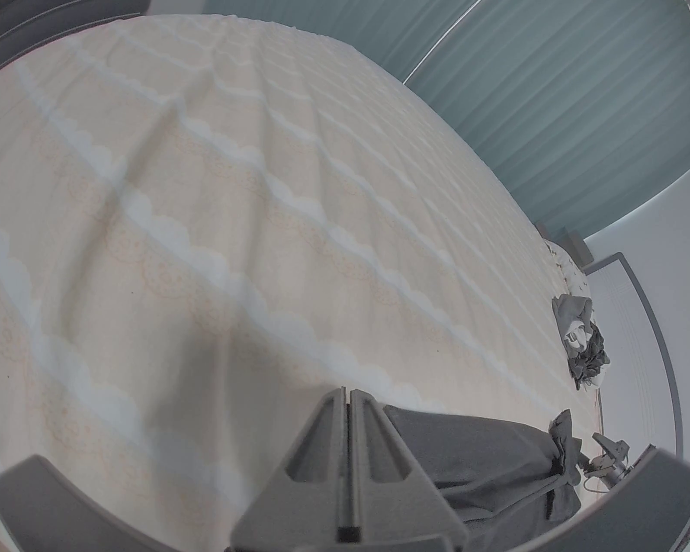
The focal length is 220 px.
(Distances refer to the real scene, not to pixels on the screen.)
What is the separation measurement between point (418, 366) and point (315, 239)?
112 millimetres

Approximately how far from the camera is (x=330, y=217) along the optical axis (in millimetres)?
161

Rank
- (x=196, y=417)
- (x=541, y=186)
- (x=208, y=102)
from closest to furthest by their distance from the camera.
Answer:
(x=196, y=417)
(x=208, y=102)
(x=541, y=186)

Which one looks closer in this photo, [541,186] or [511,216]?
[511,216]

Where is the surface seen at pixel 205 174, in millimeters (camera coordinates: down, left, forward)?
(-65, 88, 121)

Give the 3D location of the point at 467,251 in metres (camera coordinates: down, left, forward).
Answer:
(-0.034, -0.163, 0.276)

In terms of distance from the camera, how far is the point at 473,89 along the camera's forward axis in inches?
36.80

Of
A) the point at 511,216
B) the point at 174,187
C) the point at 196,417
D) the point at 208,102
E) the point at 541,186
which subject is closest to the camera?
the point at 196,417

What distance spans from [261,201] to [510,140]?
5.302ft

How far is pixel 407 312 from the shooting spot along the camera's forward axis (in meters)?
0.163

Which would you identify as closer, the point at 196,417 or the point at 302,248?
the point at 196,417

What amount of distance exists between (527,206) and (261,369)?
1.886m

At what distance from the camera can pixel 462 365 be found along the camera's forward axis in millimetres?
173

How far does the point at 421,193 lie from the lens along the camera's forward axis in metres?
0.272

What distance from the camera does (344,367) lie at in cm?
11.8

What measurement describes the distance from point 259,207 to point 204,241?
41mm

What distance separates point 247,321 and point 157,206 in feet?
0.267

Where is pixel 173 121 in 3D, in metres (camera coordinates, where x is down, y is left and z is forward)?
(-0.115, 0.127, 0.121)

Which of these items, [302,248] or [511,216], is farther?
[511,216]

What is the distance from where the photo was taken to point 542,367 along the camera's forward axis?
0.290 meters

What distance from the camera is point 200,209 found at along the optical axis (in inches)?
4.36

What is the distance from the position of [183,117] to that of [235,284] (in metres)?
0.145

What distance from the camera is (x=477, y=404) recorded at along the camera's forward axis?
0.537 ft
